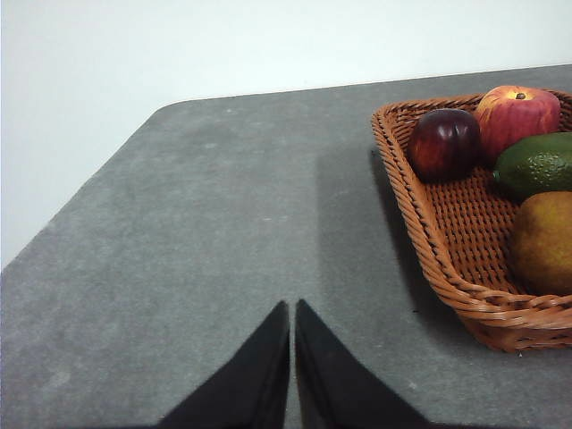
The distance between the lens and the surface at 555,112 is 0.339m.
The distance between the camera and the bare desk seen at 206,232 comes out to 0.364m.
The image puts the surface at 96,233 at a depth of 0.382m.
